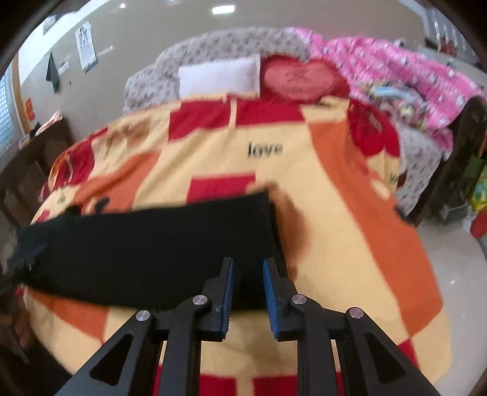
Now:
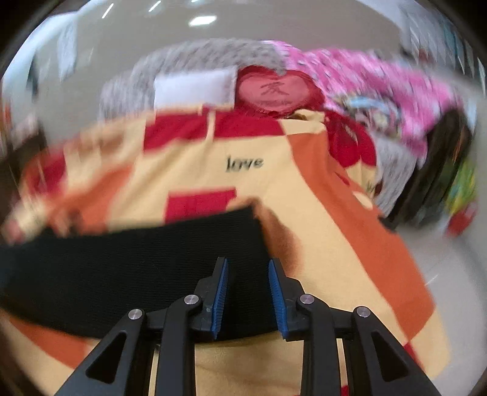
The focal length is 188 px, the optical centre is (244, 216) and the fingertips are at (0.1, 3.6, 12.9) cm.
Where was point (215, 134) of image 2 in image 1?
[237, 121]
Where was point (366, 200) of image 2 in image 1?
[384, 190]
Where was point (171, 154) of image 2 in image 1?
[195, 140]
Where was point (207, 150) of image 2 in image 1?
[229, 136]
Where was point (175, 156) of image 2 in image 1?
[198, 142]
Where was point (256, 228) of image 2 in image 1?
[270, 212]
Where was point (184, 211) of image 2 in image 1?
[205, 193]
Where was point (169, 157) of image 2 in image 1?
[193, 144]
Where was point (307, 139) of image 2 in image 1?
[327, 127]
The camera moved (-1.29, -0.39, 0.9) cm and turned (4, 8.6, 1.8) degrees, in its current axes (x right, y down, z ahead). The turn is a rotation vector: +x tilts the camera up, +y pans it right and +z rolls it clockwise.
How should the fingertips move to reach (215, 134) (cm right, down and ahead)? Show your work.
Same point in image 1: (237, 121)
Lens distortion: small
Without the rotation = (237, 121) rotated by (-4, -8.6, -1.8) degrees = (206, 136)
Disparity in x = 206 − 215 = -9 px, too small to triangulate
Estimated depth ≈ 28.5 cm
Right of the camera ≈ -4.9 cm
Down from the camera ≈ -13.3 cm
From the fingertips = (right, down, depth) − fingertips = (-4.9, -13.3, 28.5) − (0.1, 3.6, 12.9) = (-5.0, -16.9, 15.6) cm
Would the fingertips close on that exact spot? no
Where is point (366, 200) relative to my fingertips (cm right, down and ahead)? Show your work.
Same point in image 1: (384, 190)
Lens distortion: too large to triangulate
Estimated depth ≈ 21.8 cm
Right of the camera ≈ 16.7 cm
Down from the camera ≈ -2.1 cm
From the fingertips = (right, down, depth) − fingertips = (16.7, -2.1, 21.8) − (0.1, 3.6, 12.9) = (16.6, -5.7, 8.9) cm
Would the fingertips close on that exact spot? no
